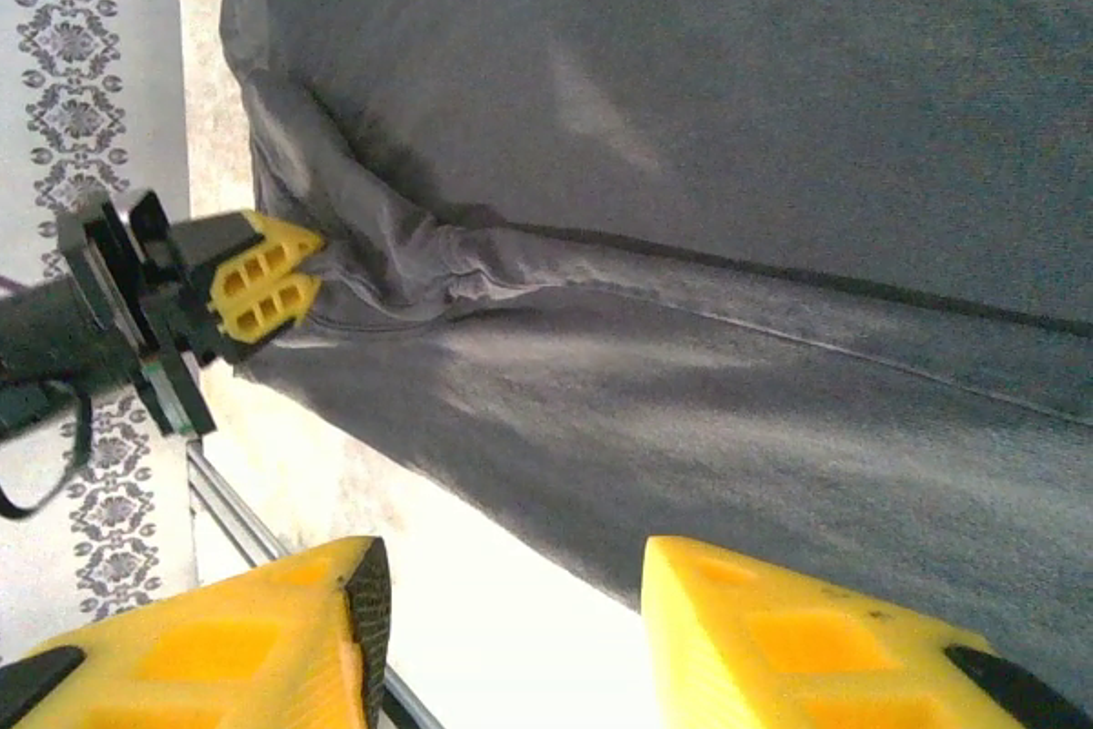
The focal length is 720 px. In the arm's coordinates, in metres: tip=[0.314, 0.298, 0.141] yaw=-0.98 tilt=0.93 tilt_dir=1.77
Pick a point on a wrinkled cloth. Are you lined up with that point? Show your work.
Wrinkled cloth: at (685, 161)
Spot straight below the gripper: (925, 397)
Offset right in the picture ≈ -0.071 m
Offset up in the picture ≈ 0.060 m
Picture right, in the arm's axes = (cos(yaw), sin(yaw)) = (cos(-0.98), sin(-0.98)) = (0.557, -0.830)
Picture up, in the arm's axes = (-sin(yaw), cos(yaw)) = (0.830, 0.557)
Move = offset right × picture right + offset up × picture up = -0.071 × (0.557, -0.830) + 0.060 × (0.830, 0.557) = (0.010, 0.092) m
Target = tip + move = (0.314, 0.298) + (0.010, 0.092) = (0.324, 0.390) m
Distance to move = √(0.010² + 0.092²) = 0.093 m
Lined up (within 0.02 m)? 0.093 ≥ 0.02, so no
